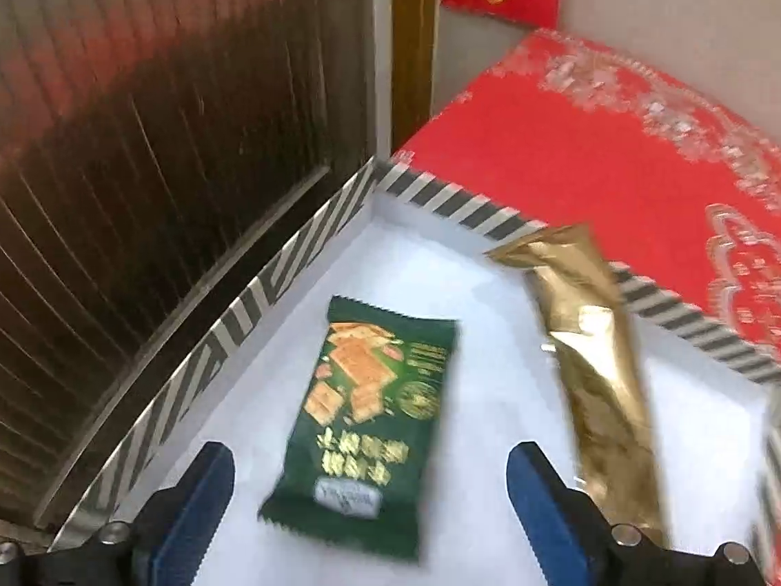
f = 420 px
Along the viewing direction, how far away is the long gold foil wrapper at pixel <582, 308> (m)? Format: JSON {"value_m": 0.12}
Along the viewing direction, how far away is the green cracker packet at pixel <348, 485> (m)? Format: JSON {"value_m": 0.13}
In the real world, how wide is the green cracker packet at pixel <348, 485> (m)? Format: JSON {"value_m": 0.05}
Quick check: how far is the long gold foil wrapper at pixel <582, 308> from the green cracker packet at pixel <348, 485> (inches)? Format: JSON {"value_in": 4}
